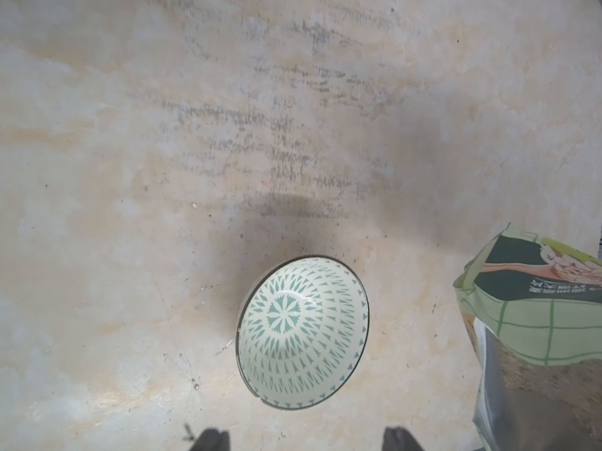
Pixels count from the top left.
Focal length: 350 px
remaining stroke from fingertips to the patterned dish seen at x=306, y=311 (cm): 19.8
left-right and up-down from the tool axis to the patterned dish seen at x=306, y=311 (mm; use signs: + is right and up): [+11, -113]
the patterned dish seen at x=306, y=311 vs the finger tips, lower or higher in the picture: higher
